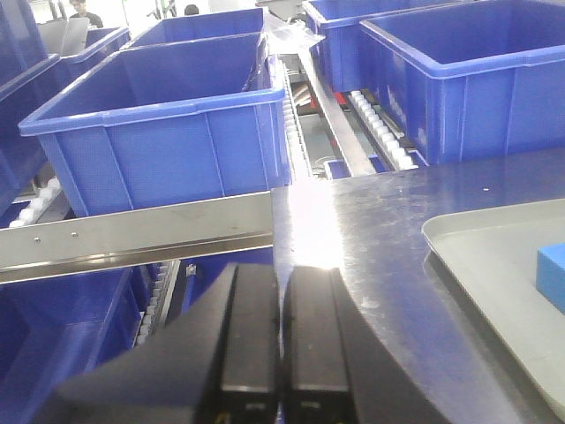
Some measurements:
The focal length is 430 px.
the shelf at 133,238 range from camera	66 centimeters
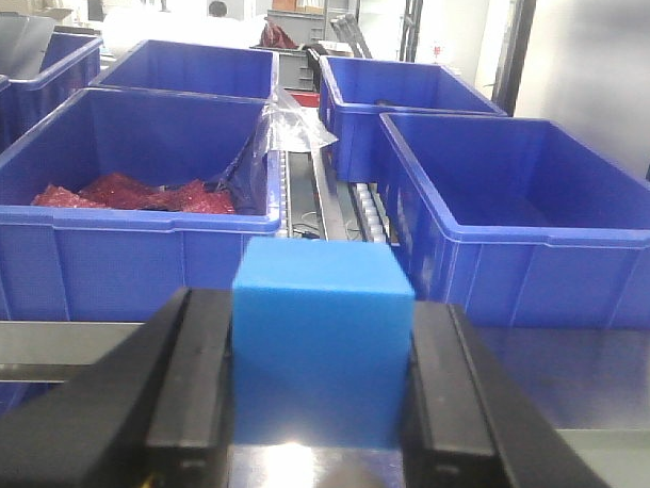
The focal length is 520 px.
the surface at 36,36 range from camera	118 centimeters
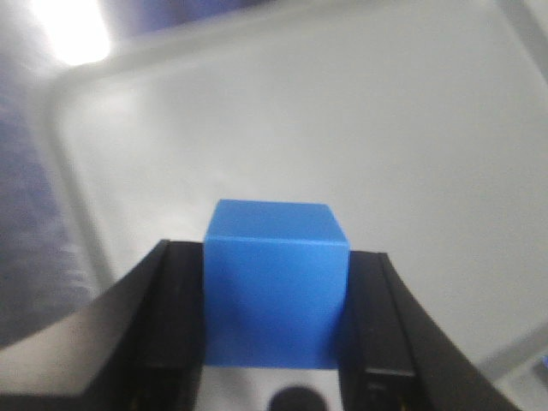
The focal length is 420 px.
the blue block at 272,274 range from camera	10 centimeters
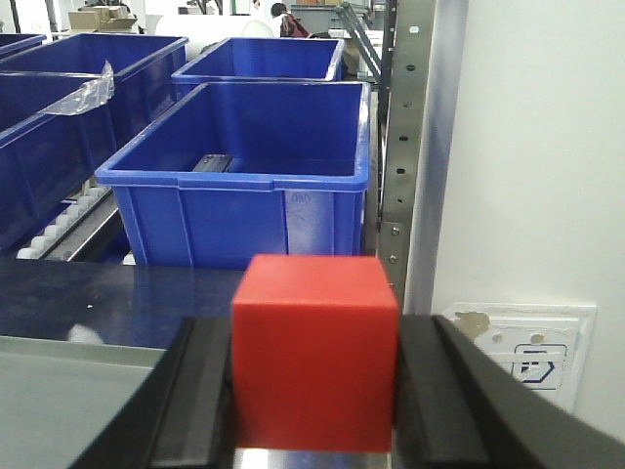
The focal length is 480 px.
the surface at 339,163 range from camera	101 centimeters
